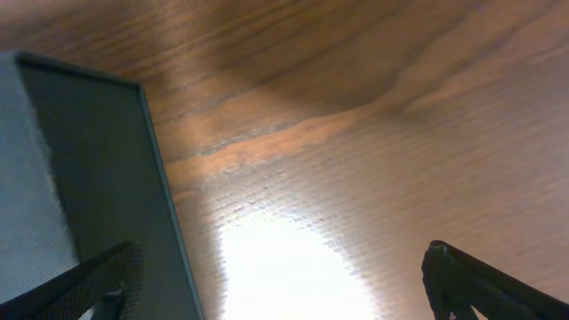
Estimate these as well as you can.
- If I'm looking through this camera, how far away is the surface at 393,201 in cm? Leave out the unit.
= 18.2
- From the camera, how far is the surface at 232,303 in cm? Leave out the unit.
= 19.4
- I need to know: is the surface at 176,139 over 45 cm from the camera?
= No
- what is distance of the surface at 436,17 to the camera
Answer in cm. Leave out the unit.
= 16.7
- Work out how far the surface at 336,245 is from the camera's viewpoint. Answer in cm. Leave out the unit.
= 18.7
